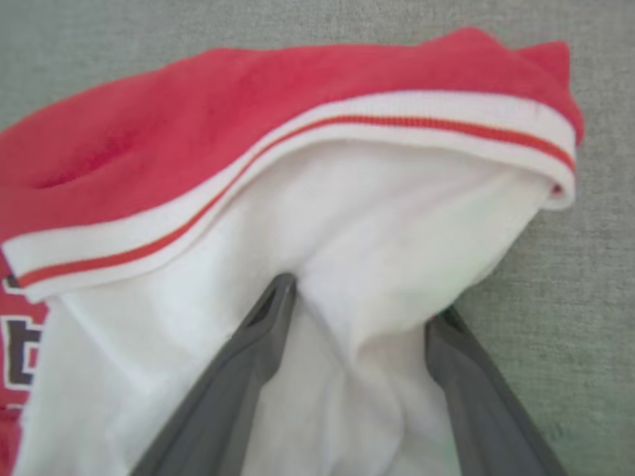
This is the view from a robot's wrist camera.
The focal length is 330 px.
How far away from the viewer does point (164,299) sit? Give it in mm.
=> 105 millimetres
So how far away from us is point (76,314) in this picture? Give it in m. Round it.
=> 0.11 metres
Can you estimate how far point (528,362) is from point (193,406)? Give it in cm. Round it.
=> 9 centimetres
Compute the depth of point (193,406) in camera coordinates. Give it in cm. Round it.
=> 7 centimetres
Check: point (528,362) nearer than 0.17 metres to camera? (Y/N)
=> Y
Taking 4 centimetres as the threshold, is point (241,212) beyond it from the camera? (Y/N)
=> Y
